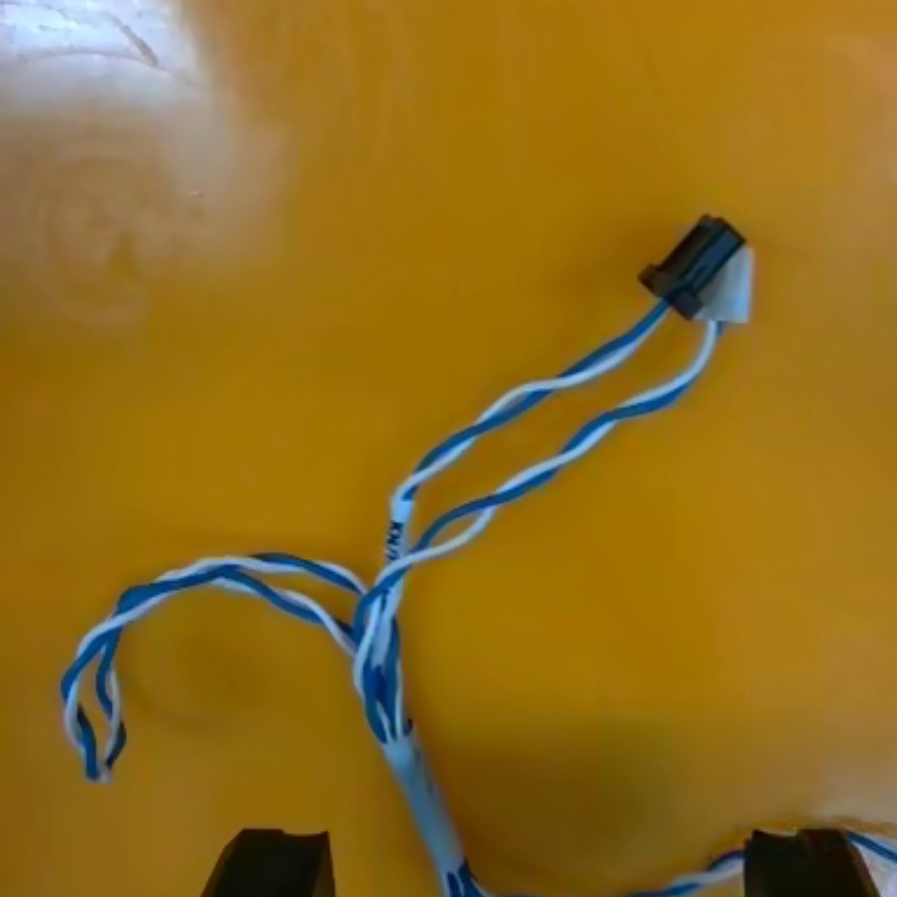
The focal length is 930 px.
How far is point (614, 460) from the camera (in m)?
0.11
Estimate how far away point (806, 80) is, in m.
0.10
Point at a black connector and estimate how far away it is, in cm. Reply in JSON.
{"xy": [685, 277], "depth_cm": 9.9}
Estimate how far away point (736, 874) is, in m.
0.12
